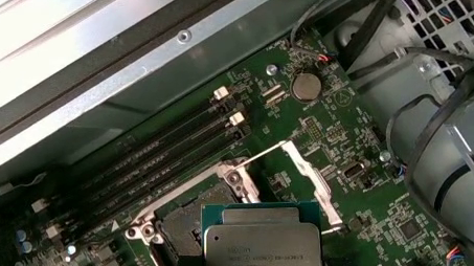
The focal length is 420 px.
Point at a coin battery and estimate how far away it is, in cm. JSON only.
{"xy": [307, 85], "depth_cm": 29.5}
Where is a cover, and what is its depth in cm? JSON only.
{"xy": [309, 172], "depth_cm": 29.3}
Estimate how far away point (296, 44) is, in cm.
30.1
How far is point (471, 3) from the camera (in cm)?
23.3
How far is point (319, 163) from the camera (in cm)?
29.4
